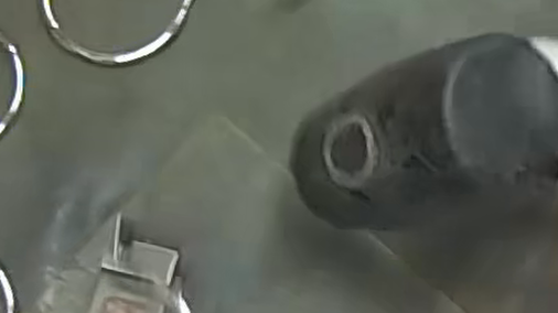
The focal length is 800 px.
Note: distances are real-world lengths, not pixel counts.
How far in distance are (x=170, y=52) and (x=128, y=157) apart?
0.071 metres

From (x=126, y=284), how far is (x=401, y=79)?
0.625 ft

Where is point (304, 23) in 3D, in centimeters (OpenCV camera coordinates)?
(1.5, -8.1, 50.6)

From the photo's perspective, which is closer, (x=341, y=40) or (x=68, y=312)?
(x=68, y=312)

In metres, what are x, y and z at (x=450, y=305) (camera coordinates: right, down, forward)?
(0.092, 0.080, 0.437)

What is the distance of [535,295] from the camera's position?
457 millimetres

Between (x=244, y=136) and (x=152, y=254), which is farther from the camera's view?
(x=244, y=136)

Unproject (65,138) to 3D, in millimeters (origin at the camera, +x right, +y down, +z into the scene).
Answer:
(-126, -11, 468)

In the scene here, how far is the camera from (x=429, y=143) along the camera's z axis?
0.995ft

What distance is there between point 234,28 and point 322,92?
6.7 centimetres

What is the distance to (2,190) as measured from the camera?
0.452 metres

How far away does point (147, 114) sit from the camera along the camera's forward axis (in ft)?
1.570

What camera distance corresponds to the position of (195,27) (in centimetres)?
49.5

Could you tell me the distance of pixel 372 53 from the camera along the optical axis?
1.638ft

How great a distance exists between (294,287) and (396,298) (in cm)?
5.5

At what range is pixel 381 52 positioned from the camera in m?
0.499

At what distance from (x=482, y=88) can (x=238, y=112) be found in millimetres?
201

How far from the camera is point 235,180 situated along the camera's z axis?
462 millimetres

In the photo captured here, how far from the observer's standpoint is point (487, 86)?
12.04 inches

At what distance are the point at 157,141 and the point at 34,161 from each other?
7.2cm

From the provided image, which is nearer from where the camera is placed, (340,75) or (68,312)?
(68,312)
